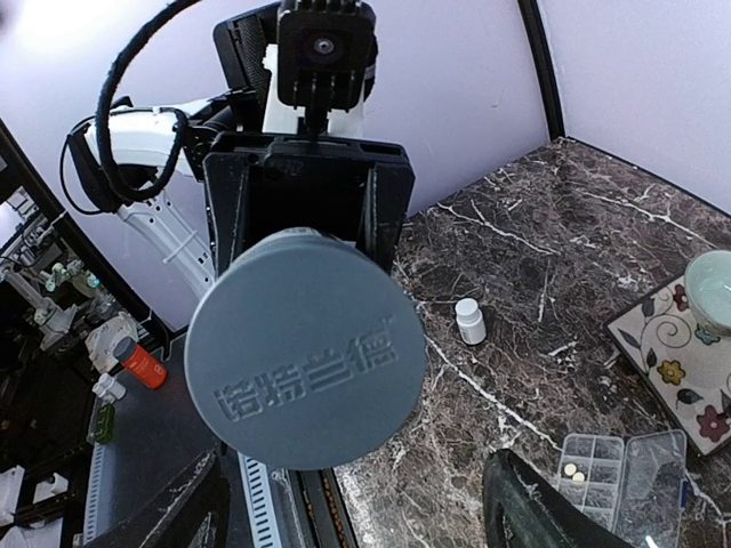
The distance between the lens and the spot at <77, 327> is 1.038 meters.
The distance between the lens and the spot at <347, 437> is 0.080 meters.
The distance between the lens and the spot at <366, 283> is 0.076 meters.
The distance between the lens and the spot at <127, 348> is 0.635 meters.
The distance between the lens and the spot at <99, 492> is 0.531 meters.
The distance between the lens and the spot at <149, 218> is 0.450 meters.
